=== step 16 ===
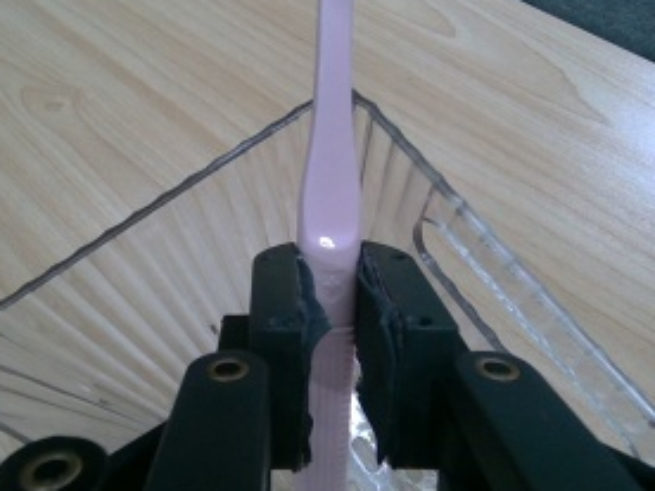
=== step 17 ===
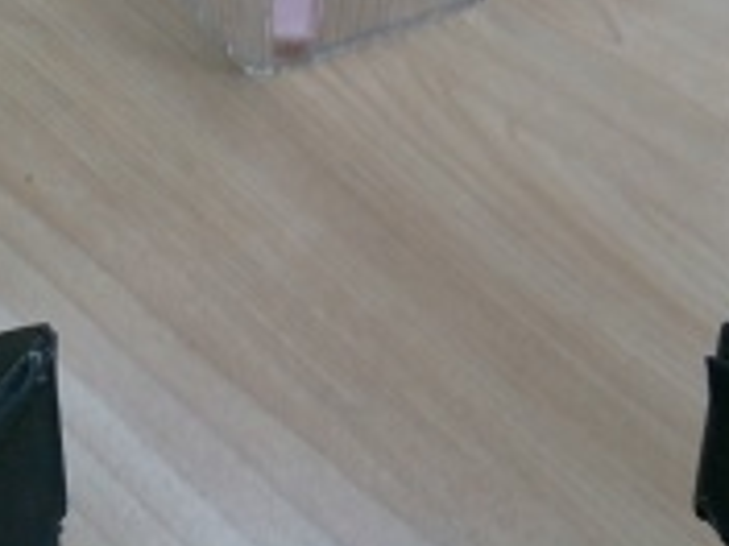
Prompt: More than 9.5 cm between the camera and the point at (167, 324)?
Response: yes

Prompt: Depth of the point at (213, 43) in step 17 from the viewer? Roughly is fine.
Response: The point at (213, 43) in step 17 sits about 25 cm away.

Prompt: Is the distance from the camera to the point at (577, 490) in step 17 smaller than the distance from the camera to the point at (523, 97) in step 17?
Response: yes

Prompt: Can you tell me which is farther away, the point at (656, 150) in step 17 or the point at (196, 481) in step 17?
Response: The point at (656, 150) in step 17 is farther.

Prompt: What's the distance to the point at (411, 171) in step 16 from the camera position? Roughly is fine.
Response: Close to 23 cm.

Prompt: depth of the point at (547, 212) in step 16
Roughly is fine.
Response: The point at (547, 212) in step 16 sits about 22 cm away.

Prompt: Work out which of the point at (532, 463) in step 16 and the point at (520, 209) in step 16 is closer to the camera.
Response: The nearer one is the point at (532, 463) in step 16.

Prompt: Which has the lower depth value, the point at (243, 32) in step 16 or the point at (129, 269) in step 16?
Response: The point at (129, 269) in step 16 sits closer.

